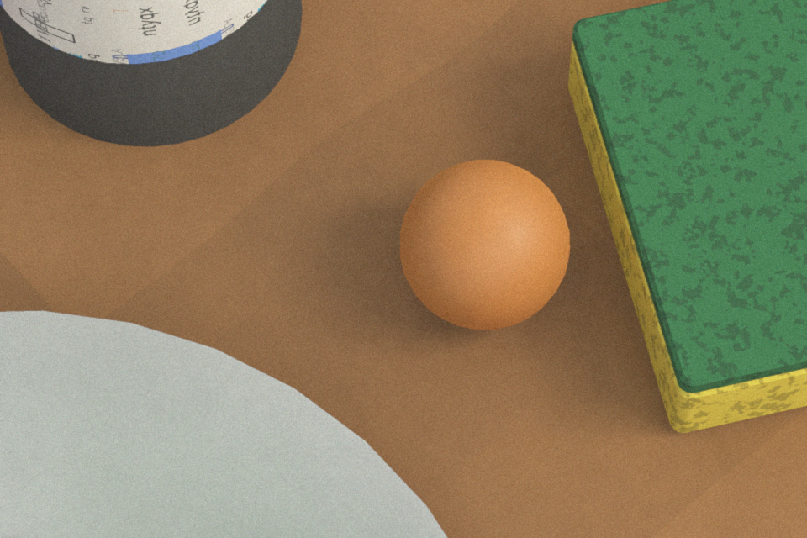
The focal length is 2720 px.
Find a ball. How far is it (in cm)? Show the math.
Position in the image: (484, 245)
Edges: (400, 244), (569, 244)
Span in the image = 569 - 400 = 169 px
Real span ≈ 3.9 cm
Depth = focal length · real span / span in the image = 2720 · 3.9 / 169 = 62.8 cm
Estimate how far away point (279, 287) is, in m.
0.65
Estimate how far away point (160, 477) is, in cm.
62.0
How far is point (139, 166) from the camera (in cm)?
66.8
